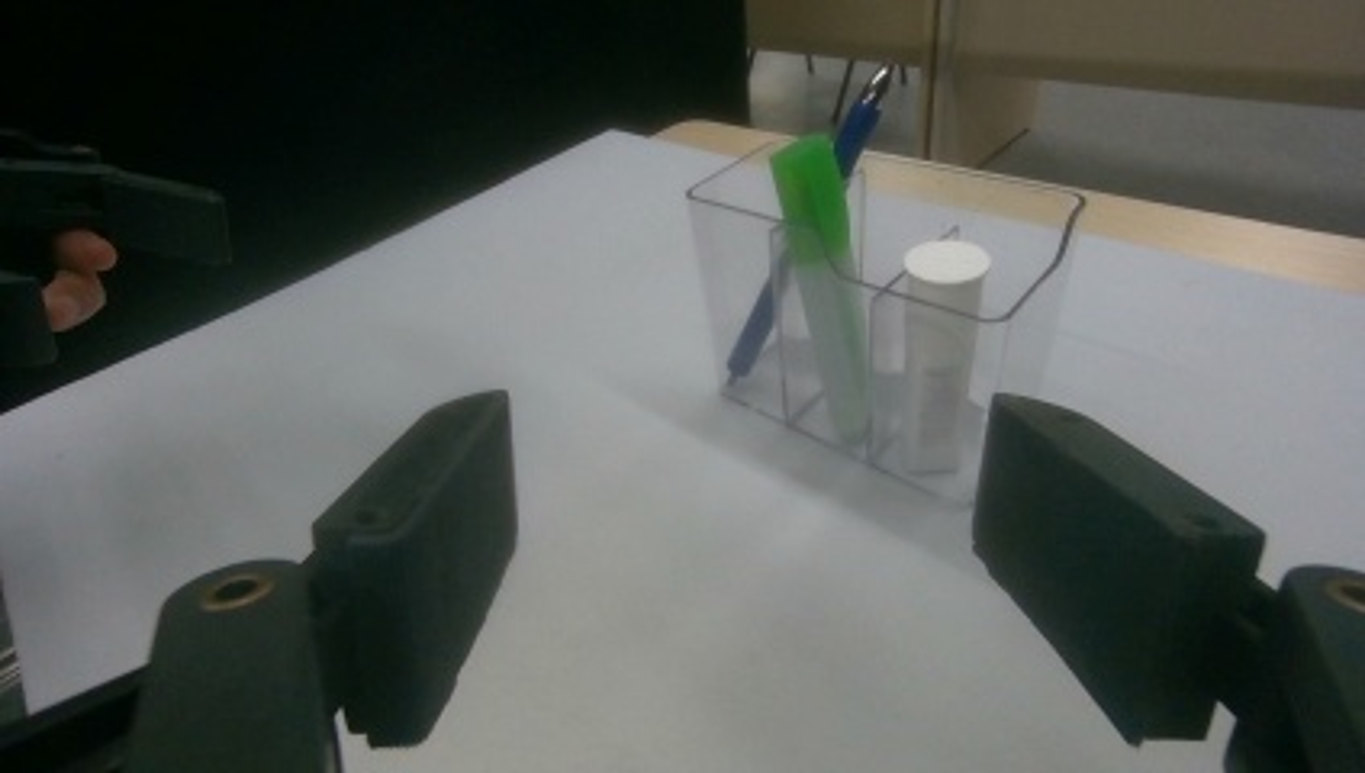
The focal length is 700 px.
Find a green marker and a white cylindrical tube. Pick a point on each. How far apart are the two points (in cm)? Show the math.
Green marker: at (803, 165), depth ~ 23.7 cm
White cylindrical tube: at (944, 265), depth ~ 22.4 cm
Offset in the image plane ~ 5.6 cm
Depth offset = 23.7 - 22.4 = 1.3 cm
Straight-line distance = sqrt(offset in the image plane**2 + depth offset**2) = sqrt(5.6**2 + 1.3**2) = 5.7 cm
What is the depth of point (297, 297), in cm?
47.2
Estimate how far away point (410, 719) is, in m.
0.061
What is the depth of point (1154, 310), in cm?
33.4
